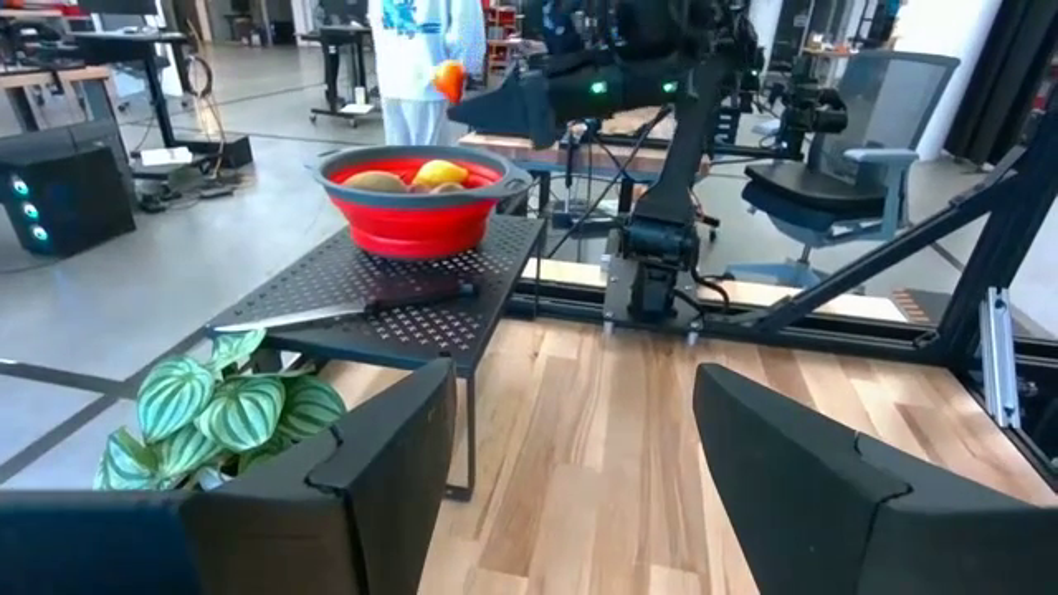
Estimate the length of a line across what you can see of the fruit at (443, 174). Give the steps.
Real span ~ 5.7 cm
Endpoints: (417, 174), (468, 174)
Span in pixels = 468 - 417 = 51 px
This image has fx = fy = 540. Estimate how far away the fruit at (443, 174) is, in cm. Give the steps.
Distance from the camera = focal length * real span / span in pixels = 540 * 5.7 / 51 = 60.4 cm
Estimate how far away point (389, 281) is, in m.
0.502
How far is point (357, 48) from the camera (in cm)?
589.4
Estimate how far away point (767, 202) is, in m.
2.439
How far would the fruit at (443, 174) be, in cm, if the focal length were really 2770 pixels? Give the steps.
Distance from the camera = focal length * real span / span in pixels = 2770 * 5.7 / 51 = 309.6 cm
